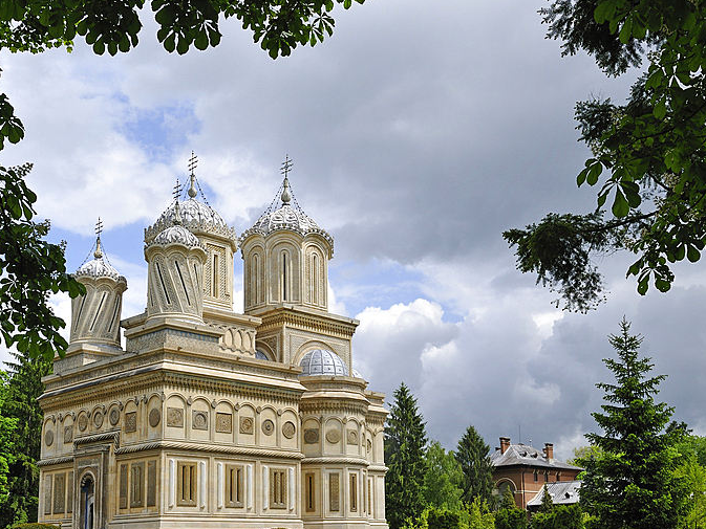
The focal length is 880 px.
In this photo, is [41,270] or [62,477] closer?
[41,270]

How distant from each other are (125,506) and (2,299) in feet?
80.6

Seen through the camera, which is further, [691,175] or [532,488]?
[532,488]

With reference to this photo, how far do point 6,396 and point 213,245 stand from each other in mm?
13029

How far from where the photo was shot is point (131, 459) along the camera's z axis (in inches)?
1181

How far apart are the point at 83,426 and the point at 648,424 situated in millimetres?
20515

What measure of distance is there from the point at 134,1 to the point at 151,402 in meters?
25.1

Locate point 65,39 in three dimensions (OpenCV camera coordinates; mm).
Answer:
(-2260, -1771, 6917)

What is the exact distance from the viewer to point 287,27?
26.4ft

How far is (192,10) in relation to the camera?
637 cm

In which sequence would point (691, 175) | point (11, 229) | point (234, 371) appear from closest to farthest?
point (691, 175)
point (11, 229)
point (234, 371)

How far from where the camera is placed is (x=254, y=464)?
3155cm

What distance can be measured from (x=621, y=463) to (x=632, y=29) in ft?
84.2

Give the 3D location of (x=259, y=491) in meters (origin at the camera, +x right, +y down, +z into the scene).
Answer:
(-3.37, 8.21, 31.39)

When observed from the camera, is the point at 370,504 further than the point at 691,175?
Yes

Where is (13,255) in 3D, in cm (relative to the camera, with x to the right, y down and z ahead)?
(-279, -8, 717)

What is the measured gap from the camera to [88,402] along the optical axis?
3330 cm

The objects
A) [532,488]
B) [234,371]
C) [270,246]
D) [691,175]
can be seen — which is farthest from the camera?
[532,488]

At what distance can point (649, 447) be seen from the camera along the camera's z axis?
28531mm

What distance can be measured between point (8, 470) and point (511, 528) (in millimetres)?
25335

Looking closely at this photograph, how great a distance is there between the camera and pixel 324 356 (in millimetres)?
36120

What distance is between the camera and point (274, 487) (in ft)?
105

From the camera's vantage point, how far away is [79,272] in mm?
39441
